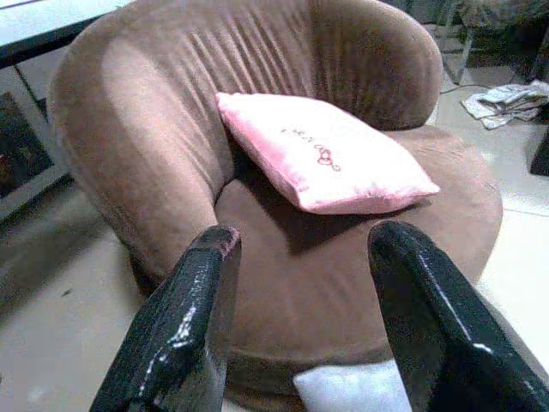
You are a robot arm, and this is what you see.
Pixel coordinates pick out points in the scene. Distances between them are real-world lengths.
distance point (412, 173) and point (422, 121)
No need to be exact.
approximately 38 cm
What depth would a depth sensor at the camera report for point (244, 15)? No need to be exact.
approximately 76 cm
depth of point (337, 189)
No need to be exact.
approximately 49 cm
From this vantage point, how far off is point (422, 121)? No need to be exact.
approximately 88 cm
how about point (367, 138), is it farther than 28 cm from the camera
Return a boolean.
true
